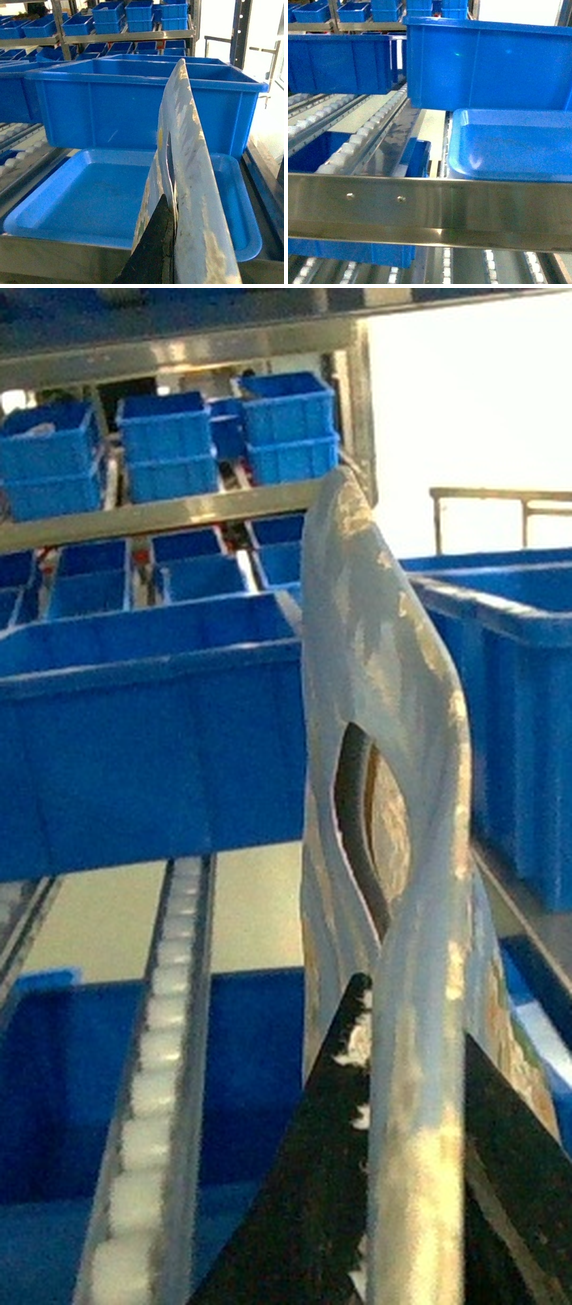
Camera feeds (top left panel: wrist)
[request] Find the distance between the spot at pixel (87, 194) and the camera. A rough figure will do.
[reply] About 40 cm.
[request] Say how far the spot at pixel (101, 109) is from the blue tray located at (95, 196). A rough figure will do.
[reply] They're about 17 cm apart.
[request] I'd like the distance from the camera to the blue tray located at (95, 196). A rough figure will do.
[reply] About 40 cm from the camera.
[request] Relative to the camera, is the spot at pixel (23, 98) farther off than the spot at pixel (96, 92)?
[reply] yes
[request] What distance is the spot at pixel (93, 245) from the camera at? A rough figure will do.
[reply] It's 28 cm away.
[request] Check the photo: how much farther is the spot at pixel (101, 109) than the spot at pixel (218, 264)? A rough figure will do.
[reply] Depth difference is 42 cm.
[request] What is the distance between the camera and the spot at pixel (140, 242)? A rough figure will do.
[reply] It's about 7 cm away.
